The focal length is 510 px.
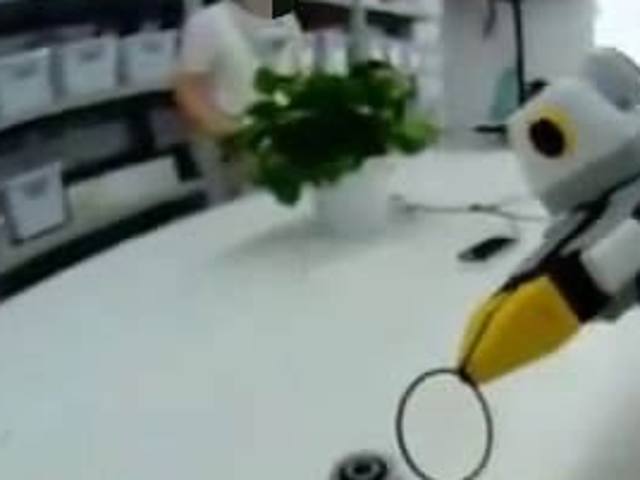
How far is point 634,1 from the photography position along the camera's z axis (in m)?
4.093

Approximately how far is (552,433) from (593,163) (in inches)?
7.52

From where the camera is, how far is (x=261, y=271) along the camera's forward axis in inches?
29.54

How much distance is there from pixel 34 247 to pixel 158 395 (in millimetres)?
1898

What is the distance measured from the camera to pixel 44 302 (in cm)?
85.0

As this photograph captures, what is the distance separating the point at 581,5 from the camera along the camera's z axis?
4.457 meters

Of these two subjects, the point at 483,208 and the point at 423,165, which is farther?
the point at 423,165

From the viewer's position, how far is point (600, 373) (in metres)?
0.358

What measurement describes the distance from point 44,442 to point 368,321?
0.353 metres

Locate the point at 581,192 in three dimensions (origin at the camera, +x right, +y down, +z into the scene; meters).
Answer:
(0.135, -0.031, 0.244)

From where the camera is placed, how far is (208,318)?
61.0cm

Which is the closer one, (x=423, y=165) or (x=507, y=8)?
(x=423, y=165)

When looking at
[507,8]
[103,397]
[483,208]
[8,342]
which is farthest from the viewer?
[507,8]

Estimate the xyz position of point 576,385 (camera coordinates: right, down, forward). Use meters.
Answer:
(0.202, 0.110, 0.351)

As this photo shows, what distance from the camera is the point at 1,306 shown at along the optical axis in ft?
2.973

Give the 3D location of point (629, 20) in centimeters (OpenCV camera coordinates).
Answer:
(289.0, -247.2, 417.5)

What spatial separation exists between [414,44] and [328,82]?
3.897 m

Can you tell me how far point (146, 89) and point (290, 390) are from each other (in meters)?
2.172

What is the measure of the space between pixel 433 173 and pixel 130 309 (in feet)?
3.239

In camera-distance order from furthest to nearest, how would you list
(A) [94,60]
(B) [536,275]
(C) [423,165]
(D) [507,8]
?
(D) [507,8] > (A) [94,60] > (C) [423,165] > (B) [536,275]

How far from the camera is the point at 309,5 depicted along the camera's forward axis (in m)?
3.291

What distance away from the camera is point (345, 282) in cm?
64.6

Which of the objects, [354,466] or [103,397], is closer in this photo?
[354,466]
